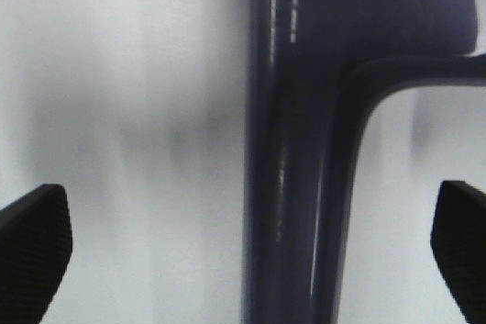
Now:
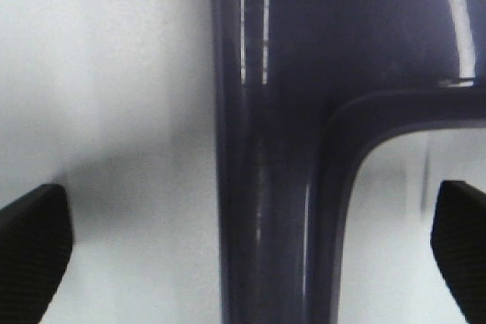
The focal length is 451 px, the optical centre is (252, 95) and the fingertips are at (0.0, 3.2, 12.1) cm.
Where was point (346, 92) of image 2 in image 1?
[362, 55]
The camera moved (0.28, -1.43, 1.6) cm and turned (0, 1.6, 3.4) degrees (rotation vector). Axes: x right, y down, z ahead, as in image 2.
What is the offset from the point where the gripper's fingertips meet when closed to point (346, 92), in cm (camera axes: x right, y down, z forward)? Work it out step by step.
In image 1: (362, 55)
Lens distortion: small
With the camera's turn undone = (362, 55) rotated by (0, -1.6, -3.4) degrees = (346, 49)
Disparity in y = 49 − 92 = -43 px
Pixels from centre = 49 − 95 = -46 px
Depth = (focal length × move down − pixels from centre × move ahead) ÷ disparity = (451 × (-1.43) − (-46) × 1.6) ÷ (-43) = (-644.93 − (-73.6)) ÷ (-43) = -571.33 ÷ (-43) = 13.3 cm
Right of the camera = (x − centre x) × depth ÷ focal length = (346 − 252) × 13.3 ÷ 451 = 2.8 cm
Down from the camera = (y − centre y) × depth ÷ focal length = (92 − 95) × 13.3 ÷ 451 = -0.1 cm
From the fingertips = (right, down, depth) − fingertips = (2.8, -0.1, 13.3) − (0.0, 3.2, 12.1) = (2.8, -3.3, 1.2) cm
Between the fingers? no
